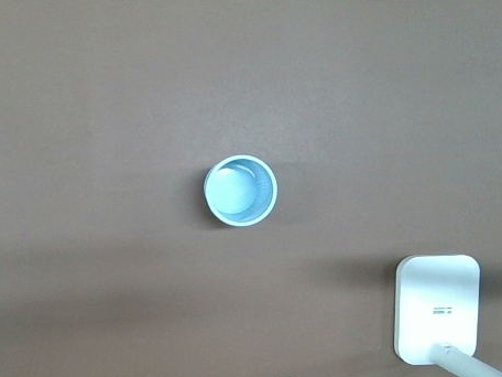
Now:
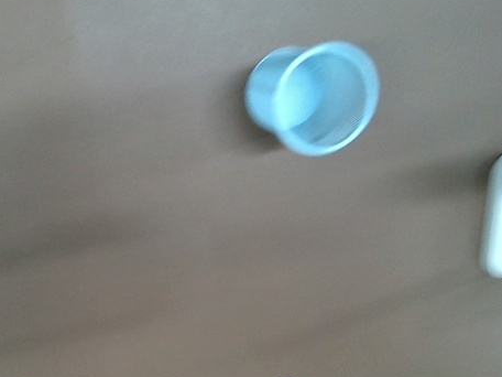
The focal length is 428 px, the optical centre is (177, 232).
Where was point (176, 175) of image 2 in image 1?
[147, 235]
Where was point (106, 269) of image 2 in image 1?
[84, 298]
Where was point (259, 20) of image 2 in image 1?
[216, 138]
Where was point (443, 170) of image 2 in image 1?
[355, 264]
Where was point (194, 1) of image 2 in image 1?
[173, 122]
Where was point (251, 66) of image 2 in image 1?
[208, 168]
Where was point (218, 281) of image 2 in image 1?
[169, 325]
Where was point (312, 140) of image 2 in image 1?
[238, 219]
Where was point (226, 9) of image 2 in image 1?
[194, 129]
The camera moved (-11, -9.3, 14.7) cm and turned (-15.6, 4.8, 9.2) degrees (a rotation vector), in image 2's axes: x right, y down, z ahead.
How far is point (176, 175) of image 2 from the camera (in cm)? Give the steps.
Match in image 1: (147, 235)
Lens distortion: small
With the camera's turn undone = (147, 235) rotated by (15.6, -4.8, -9.2) degrees = (100, 124)
Disparity in x = 100 - 176 = -76 px
Pixels from centre = 100 - 177 = -77 px
Depth = (focal length * move right - pixels from centre * move ahead) / disparity = (428 * (-11) - (-77) * 14.7) / (-76) = (-4708 - (-1131.9)) / (-76) = -3576.1 / (-76) = 47.1 cm
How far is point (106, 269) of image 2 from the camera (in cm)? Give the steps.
Match in image 1: (84, 298)
Lens distortion: small
With the camera's turn undone = (84, 298) rotated by (15.6, -4.8, -9.2) degrees = (49, 198)
Disparity in y = 198 - 269 = -71 px
Pixels from centre = 198 - 232 = -34 px
Depth = (focal length * move down - pixels from centre * move ahead) / disparity = (428 * (-9.3) - (-34) * 14.7) / (-71) = (-3980.4 - (-499.8)) / (-71) = -3480.6 / (-71) = 49.0 cm
